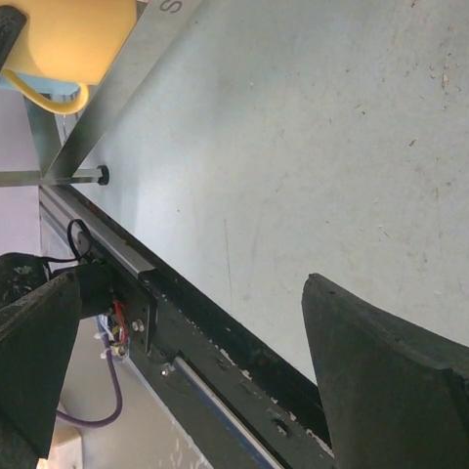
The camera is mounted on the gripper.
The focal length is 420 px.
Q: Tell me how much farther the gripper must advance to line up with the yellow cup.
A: Approx. 17.8 centimetres
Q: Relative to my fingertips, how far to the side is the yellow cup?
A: Left: 7.2 centimetres
